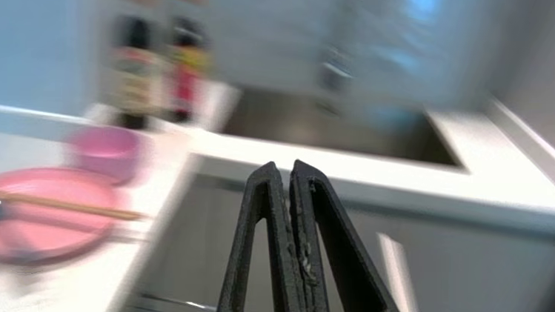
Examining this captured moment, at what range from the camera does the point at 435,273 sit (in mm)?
918

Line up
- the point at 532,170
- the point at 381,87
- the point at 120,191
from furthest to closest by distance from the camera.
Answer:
the point at 381,87 > the point at 532,170 > the point at 120,191

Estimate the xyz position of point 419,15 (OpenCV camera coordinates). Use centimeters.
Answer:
(34.5, -34.7, 126.5)

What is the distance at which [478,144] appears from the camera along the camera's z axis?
1.055 metres

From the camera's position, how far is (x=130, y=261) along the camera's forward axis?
548mm

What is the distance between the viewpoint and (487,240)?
884 mm

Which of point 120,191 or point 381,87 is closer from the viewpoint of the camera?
point 120,191

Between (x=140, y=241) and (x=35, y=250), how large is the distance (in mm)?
122

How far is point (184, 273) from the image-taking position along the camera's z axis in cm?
93.7

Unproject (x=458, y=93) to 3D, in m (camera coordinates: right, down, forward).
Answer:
(0.472, -0.162, 1.337)

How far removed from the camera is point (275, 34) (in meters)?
1.302

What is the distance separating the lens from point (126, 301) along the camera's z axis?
1.696 ft

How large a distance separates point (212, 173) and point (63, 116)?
26.5 centimetres

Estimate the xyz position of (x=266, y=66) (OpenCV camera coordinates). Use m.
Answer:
(-0.038, -0.240, 1.334)

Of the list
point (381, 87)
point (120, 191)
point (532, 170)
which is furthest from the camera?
point (381, 87)

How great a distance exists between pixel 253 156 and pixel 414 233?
32.2cm

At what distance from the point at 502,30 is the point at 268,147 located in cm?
73.5

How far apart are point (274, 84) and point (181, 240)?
59.4cm

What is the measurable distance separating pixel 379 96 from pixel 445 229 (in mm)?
556

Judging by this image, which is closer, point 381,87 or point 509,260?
point 509,260

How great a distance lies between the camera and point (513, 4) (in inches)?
48.86

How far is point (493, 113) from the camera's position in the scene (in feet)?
4.086
